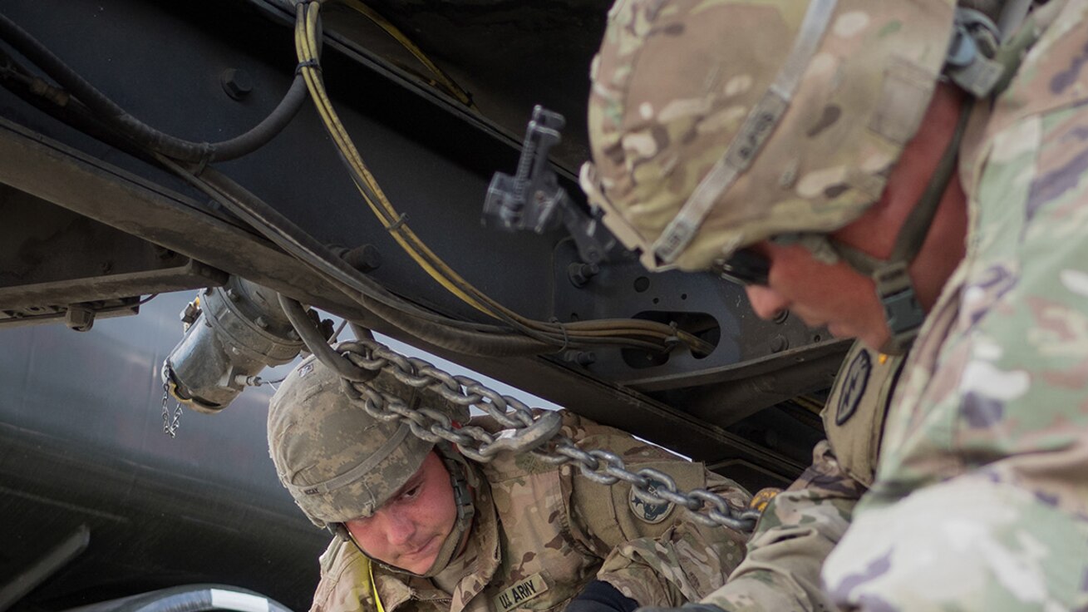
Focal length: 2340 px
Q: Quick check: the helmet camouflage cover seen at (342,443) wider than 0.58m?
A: No
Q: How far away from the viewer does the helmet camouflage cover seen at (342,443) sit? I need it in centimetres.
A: About 332.0cm from the camera.
